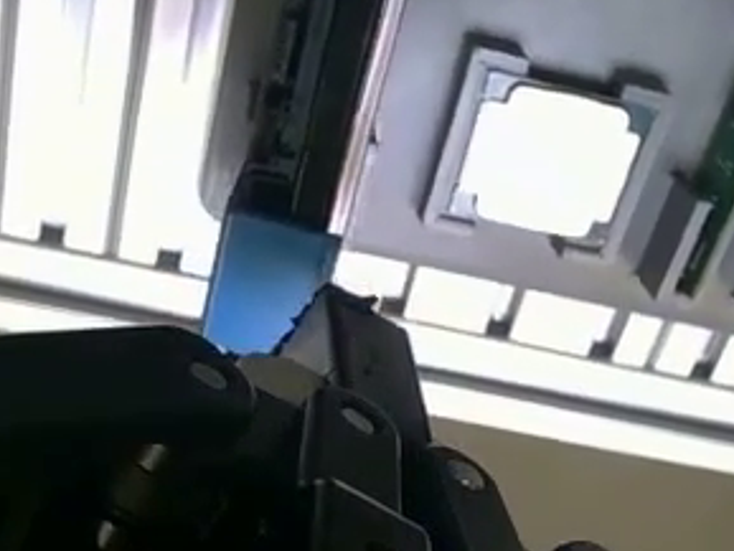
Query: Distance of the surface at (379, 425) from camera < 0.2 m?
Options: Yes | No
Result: Yes
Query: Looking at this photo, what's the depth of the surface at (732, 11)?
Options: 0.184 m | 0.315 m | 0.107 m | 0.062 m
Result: 0.315 m
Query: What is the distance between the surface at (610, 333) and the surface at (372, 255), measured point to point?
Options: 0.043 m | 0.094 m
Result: 0.094 m
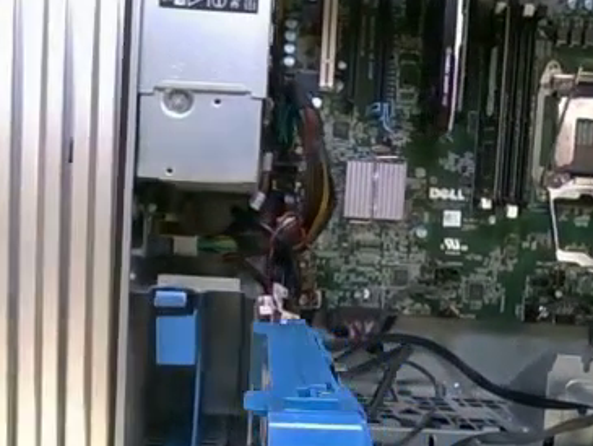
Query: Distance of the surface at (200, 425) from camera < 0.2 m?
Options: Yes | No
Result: No
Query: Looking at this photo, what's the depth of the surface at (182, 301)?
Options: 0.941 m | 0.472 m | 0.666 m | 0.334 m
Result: 0.334 m
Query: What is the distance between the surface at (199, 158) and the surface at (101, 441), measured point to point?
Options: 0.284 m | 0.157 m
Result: 0.284 m
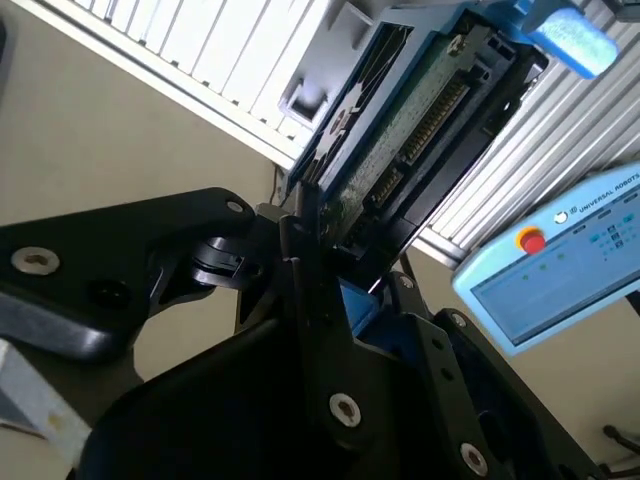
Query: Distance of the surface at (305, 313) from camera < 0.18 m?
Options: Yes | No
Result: Yes
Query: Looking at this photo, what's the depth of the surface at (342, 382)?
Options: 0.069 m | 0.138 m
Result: 0.069 m
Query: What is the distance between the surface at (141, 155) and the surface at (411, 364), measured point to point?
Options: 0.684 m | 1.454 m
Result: 1.454 m
